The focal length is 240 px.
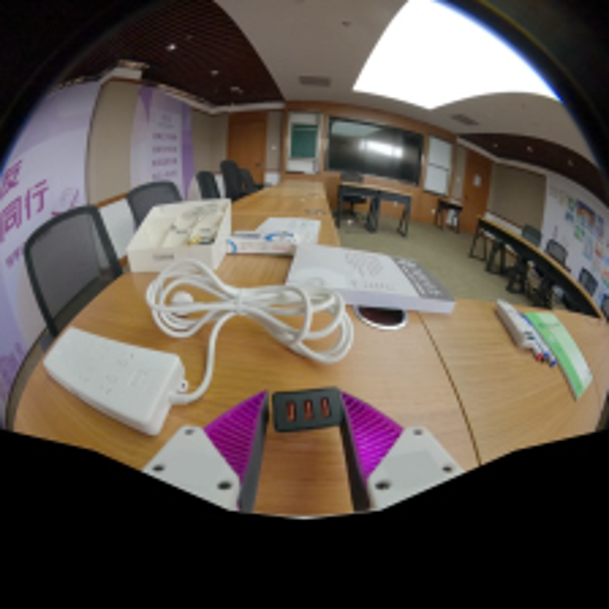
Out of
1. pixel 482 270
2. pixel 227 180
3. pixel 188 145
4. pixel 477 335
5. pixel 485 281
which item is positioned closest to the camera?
pixel 477 335

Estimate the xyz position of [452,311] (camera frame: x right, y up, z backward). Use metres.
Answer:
(0.264, -0.014, -0.366)

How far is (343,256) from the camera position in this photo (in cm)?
46.4

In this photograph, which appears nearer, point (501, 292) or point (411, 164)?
point (501, 292)

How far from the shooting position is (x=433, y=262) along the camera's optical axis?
2.794 metres

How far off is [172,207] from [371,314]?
0.511 metres

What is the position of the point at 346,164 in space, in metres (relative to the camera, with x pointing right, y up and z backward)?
(0.941, 3.141, -4.661)

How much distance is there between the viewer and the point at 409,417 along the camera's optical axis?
0.196 meters

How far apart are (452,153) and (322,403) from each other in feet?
22.228

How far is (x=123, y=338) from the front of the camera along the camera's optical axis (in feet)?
0.828

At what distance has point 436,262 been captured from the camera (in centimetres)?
283.3

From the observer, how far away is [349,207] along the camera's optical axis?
4543 millimetres

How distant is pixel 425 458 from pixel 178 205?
0.621m

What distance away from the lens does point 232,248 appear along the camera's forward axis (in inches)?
19.93

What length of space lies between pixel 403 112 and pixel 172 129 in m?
4.695

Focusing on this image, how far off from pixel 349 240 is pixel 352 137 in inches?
121.72

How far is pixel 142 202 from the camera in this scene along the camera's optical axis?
0.969 meters

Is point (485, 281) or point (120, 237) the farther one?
point (485, 281)

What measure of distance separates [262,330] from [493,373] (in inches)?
12.78

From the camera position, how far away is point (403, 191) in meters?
4.912

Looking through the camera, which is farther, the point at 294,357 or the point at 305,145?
the point at 305,145

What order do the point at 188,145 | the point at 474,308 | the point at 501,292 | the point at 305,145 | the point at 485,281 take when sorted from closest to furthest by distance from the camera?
the point at 474,308 → the point at 501,292 → the point at 485,281 → the point at 188,145 → the point at 305,145

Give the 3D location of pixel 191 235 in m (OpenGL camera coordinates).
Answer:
(-0.225, 0.136, -0.422)
